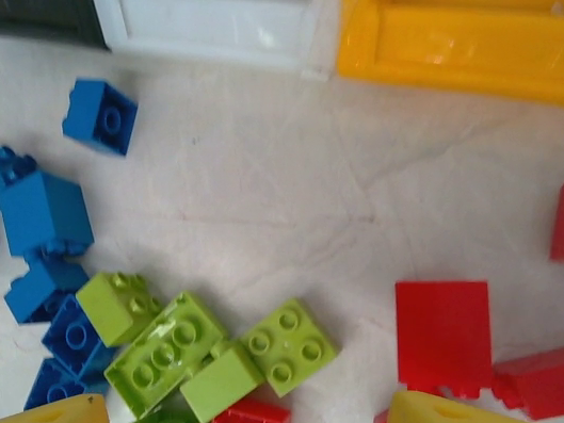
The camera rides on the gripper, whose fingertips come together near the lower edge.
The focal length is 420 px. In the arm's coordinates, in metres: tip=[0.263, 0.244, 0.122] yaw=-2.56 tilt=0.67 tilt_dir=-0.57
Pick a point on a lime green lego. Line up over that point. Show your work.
Lime green lego: at (289, 346)
Going straight down, the gripper lands at: (311, 368)
Error right in the picture ≈ -0.010 m
Error up in the picture ≈ 0.009 m
Picture right, in the arm's axes = (cos(yaw), sin(yaw)) = (cos(-2.56), sin(-2.56)) = (-0.836, -0.549)
Picture up, in the arm's axes = (-sin(yaw), cos(yaw)) = (0.549, -0.836)
Move = error right × picture right + error up × picture up = -0.010 × (-0.836, -0.549) + 0.009 × (0.549, -0.836) = (0.013, -0.002) m
Goal = tip + move = (0.263, 0.244) + (0.013, -0.002) = (0.276, 0.242) m
Distance to move = √(0.013² + (-0.002)²) = 0.013 m
Lined up already (within 0.02 m)? 0.013 < 0.02, so yes
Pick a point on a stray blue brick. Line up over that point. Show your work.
Stray blue brick: at (45, 215)
Going straight down, the gripper lands at: (311, 368)
Error right in the picture ≈ -0.135 m
Error up in the picture ≈ 0.075 m
Picture right, in the arm's axes = (cos(yaw), sin(yaw)) = (cos(-2.56), sin(-2.56)) = (-0.836, -0.549)
Picture up, in the arm's axes = (-sin(yaw), cos(yaw)) = (0.549, -0.836)
Move = error right × picture right + error up × picture up = -0.135 × (-0.836, -0.549) + 0.075 × (0.549, -0.836) = (0.154, 0.011) m
Goal = tip + move = (0.263, 0.244) + (0.154, 0.011) = (0.417, 0.255) m
Distance to move = √(0.154² + 0.011²) = 0.154 m
Lined up already (within 0.02 m)? 0.154 ≥ 0.02, so no
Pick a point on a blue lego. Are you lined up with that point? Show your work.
Blue lego: at (101, 114)
Going straight down, the gripper lands at: (311, 368)
Error right in the picture ≈ -0.105 m
Error up in the picture ≈ 0.129 m
Picture right, in the arm's axes = (cos(yaw), sin(yaw)) = (cos(-2.56), sin(-2.56)) = (-0.836, -0.549)
Picture up, in the arm's axes = (-sin(yaw), cos(yaw)) = (0.549, -0.836)
Move = error right × picture right + error up × picture up = -0.105 × (-0.836, -0.549) + 0.129 × (0.549, -0.836) = (0.159, -0.050) m
Goal = tip + move = (0.263, 0.244) + (0.159, -0.050) = (0.422, 0.194) m
Distance to move = √(0.159² + (-0.050)²) = 0.167 m
Lined up (within 0.02 m)? 0.167 ≥ 0.02, so no
